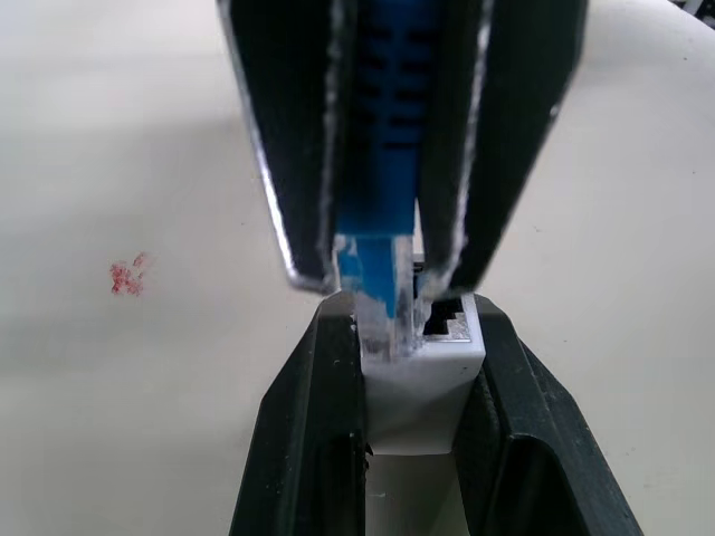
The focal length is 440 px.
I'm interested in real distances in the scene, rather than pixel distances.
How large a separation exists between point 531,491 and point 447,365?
0.020m

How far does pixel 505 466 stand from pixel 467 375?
13 mm

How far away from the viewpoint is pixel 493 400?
63mm

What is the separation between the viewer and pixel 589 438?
6.0cm

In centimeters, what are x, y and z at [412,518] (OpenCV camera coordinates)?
(1.0, 4.8, 8.3)

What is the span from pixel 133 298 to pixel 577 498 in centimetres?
10.8

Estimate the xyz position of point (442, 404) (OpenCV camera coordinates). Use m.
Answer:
(0.014, 0.022, 0.071)

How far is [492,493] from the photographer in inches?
2.46

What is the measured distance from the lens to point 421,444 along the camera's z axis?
3.08 inches

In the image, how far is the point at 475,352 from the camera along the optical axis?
0.213ft

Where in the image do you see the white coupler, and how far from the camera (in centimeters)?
[425,385], 6.8 centimeters

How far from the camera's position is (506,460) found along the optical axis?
60 mm

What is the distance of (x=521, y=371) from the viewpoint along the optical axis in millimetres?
66

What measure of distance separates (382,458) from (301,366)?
0.100ft

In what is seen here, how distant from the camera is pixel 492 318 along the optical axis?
0.076 meters
